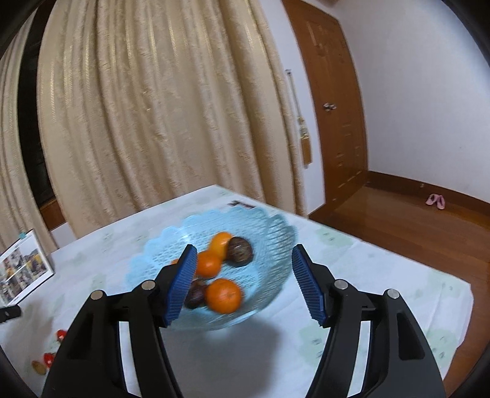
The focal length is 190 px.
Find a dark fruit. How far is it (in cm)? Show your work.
Pixel: (239, 250)
Edges: (227, 249), (253, 255)
Size in pixels = sqrt((253 - 227)^2 + (255 - 249)^2) = 27 px
True size ≈ 3.5 cm
Distance = focal length * true size / size in pixels = 190 * 3.5 / 27 = 24.6 cm
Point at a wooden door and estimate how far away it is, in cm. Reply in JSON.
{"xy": [334, 107], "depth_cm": 128.2}
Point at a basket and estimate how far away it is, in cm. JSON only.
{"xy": [269, 233], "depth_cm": 25.4}
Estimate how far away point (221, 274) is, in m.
0.24
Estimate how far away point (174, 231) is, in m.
0.28
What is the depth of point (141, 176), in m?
0.72
